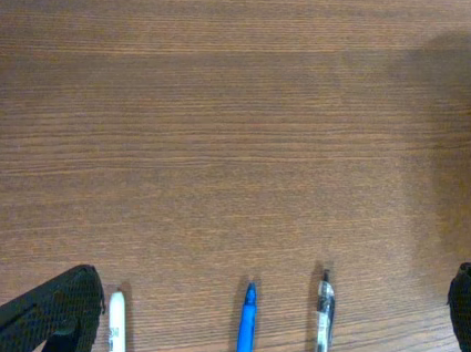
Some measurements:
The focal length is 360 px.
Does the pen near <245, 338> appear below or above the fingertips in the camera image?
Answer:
below
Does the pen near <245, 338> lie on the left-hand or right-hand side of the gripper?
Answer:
left
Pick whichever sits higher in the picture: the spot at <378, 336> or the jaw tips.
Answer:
the jaw tips
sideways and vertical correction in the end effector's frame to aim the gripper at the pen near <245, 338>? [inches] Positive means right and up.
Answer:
(-1.1, -6.9)
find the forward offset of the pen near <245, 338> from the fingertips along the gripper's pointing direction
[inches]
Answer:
4.5
